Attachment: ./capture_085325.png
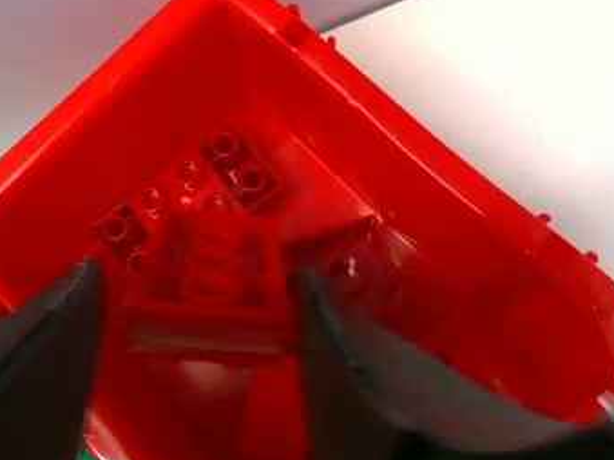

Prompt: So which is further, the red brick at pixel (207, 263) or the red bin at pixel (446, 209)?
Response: The red bin.

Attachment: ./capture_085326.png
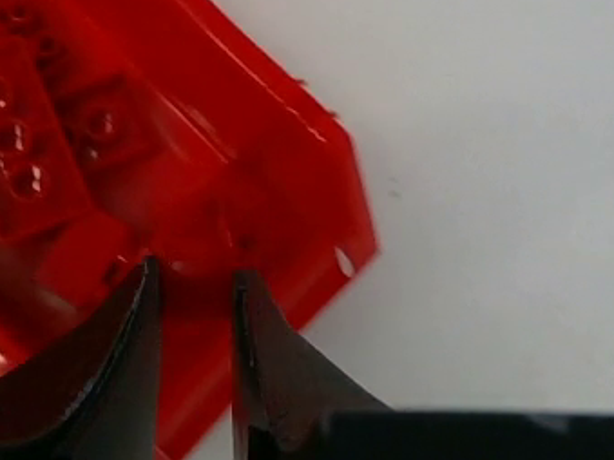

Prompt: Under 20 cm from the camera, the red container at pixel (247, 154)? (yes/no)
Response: No.

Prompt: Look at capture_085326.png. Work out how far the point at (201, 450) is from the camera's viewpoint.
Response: About 26.8 cm.

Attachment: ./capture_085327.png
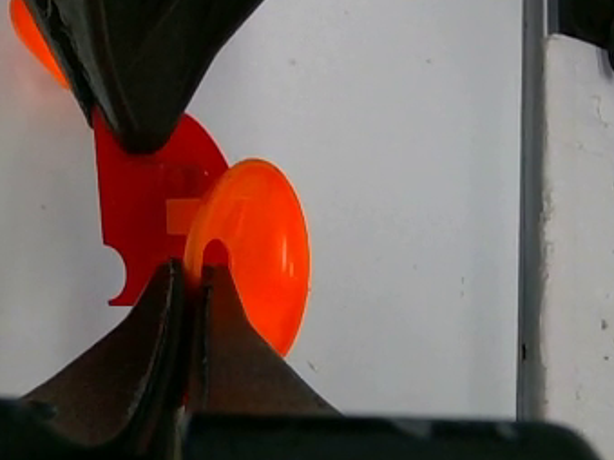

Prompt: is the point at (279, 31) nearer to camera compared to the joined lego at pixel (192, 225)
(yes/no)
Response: No.

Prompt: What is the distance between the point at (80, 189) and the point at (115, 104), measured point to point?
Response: About 15.8 cm.

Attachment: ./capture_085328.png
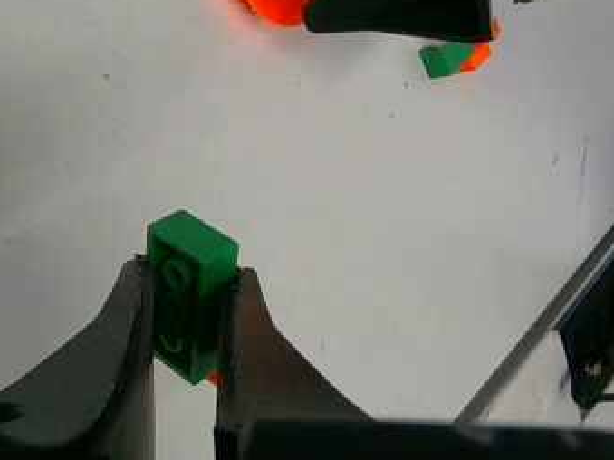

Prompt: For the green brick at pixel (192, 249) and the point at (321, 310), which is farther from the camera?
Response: The point at (321, 310).

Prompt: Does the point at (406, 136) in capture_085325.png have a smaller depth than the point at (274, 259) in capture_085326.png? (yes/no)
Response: Yes.

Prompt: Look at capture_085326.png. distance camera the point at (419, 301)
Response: About 29.8 cm.

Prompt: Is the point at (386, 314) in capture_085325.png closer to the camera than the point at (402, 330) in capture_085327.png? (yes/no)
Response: Yes.

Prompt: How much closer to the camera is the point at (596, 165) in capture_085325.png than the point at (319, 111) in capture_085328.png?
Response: 10.9 cm.

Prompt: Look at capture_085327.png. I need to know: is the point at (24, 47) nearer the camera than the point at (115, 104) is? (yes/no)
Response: No.

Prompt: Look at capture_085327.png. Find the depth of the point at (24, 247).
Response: About 27.9 cm.

